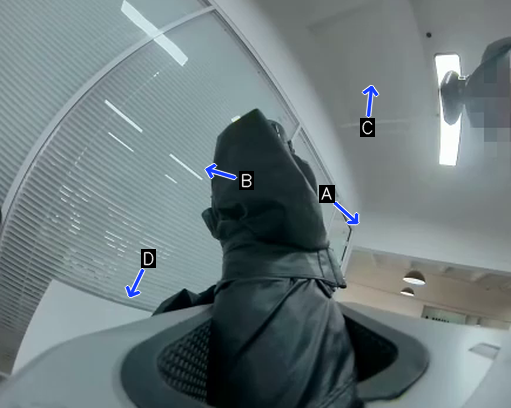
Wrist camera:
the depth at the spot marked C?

148 centimeters.

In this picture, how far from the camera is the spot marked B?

94 centimeters.

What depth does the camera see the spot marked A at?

274 centimeters.

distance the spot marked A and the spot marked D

310 centimeters.

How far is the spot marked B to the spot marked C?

189 centimeters.

